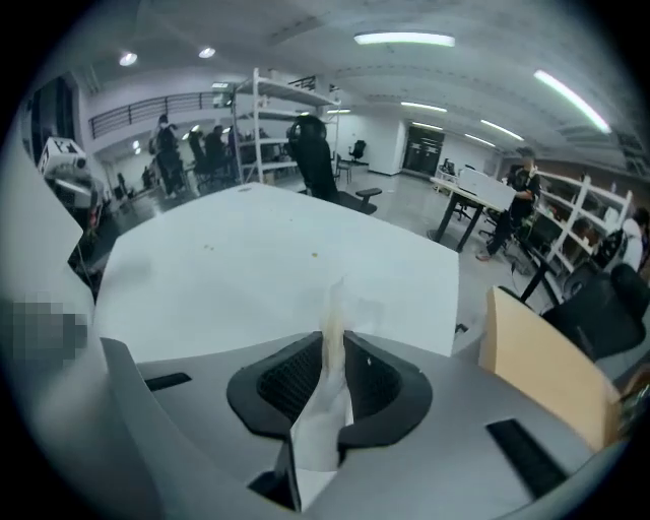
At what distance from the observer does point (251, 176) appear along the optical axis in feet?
6.624

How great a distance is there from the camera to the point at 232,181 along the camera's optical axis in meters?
2.742

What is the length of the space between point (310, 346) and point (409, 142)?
285.74 inches

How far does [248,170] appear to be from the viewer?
211.5cm

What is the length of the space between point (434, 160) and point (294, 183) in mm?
5411

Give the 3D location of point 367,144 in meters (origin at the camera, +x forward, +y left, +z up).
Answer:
(5.194, -1.383, 4.538)

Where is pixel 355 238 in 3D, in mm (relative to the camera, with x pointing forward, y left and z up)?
(288, -45, 40)

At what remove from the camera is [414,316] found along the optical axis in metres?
0.164

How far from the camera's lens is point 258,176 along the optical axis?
194.4cm

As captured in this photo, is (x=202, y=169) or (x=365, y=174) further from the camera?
(x=365, y=174)

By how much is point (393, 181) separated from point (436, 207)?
226.3 centimetres

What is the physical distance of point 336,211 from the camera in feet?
1.246

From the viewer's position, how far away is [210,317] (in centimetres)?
14.2

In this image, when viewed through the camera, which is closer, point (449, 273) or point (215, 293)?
point (215, 293)

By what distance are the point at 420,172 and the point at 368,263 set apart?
6935 millimetres

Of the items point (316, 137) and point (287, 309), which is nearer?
point (287, 309)

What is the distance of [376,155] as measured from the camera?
5251 mm
